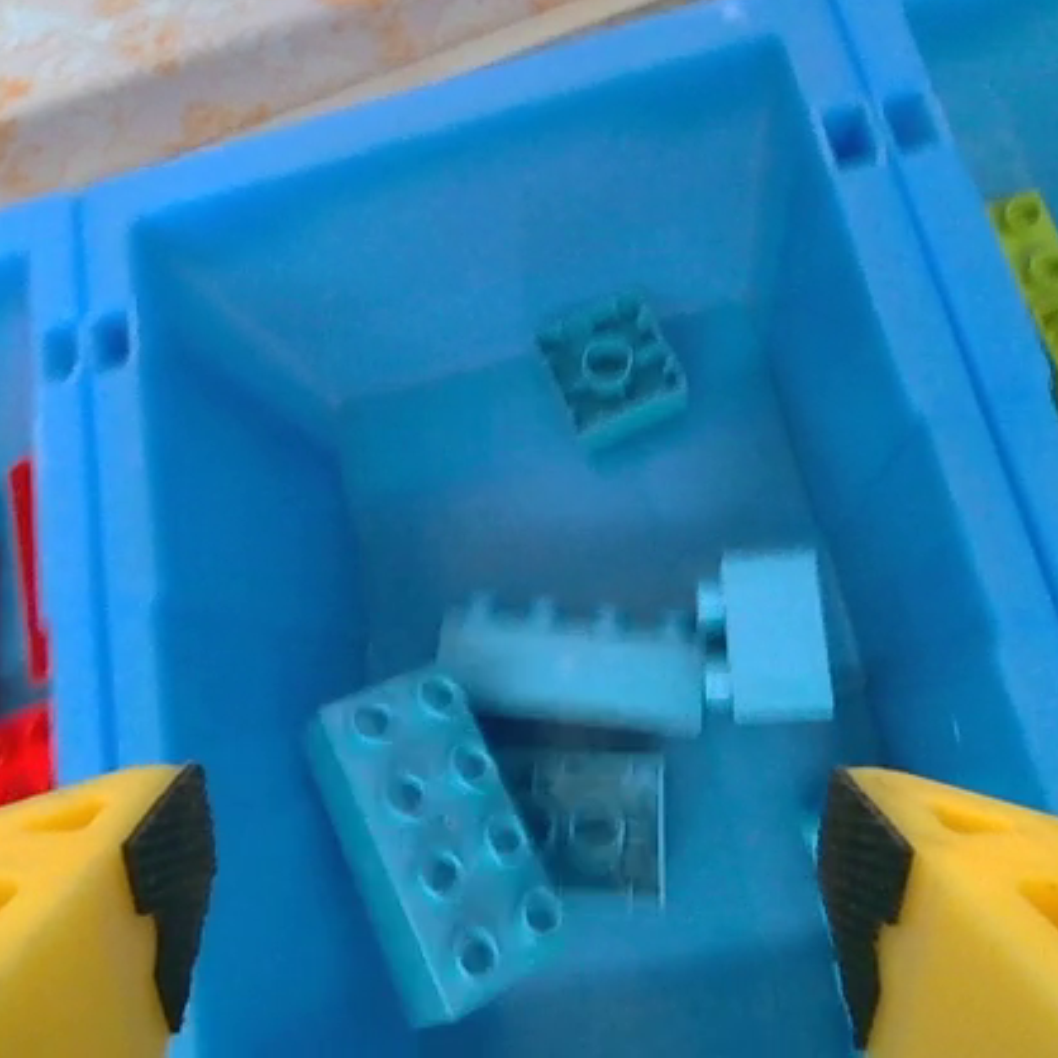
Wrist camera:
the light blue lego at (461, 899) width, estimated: 0.035 meters
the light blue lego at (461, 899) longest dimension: 0.063 meters
